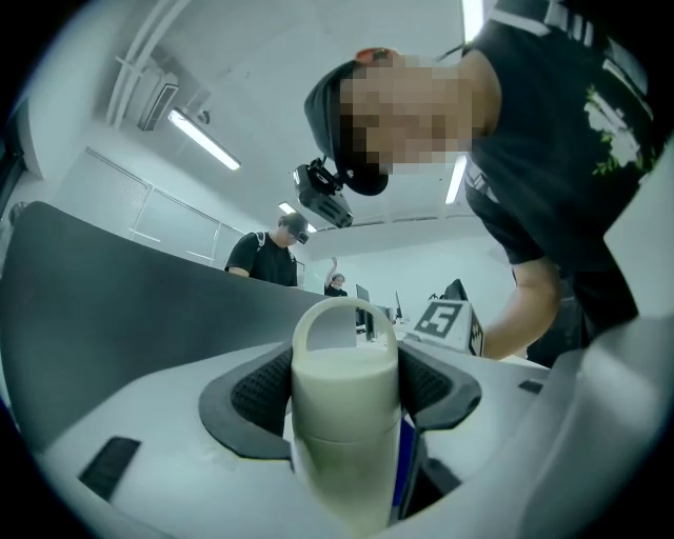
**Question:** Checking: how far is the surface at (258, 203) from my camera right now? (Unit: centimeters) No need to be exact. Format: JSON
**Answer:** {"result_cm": 295}

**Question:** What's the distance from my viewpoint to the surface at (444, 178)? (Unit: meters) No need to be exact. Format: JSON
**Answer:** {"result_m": 2.59}

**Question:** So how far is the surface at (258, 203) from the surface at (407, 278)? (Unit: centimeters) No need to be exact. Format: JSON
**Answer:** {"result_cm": 370}

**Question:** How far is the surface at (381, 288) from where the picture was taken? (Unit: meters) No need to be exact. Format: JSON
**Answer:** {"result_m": 3.76}

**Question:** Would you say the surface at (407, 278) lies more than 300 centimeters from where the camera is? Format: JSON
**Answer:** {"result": true}

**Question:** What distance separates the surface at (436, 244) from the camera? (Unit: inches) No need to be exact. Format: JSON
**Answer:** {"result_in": 140}

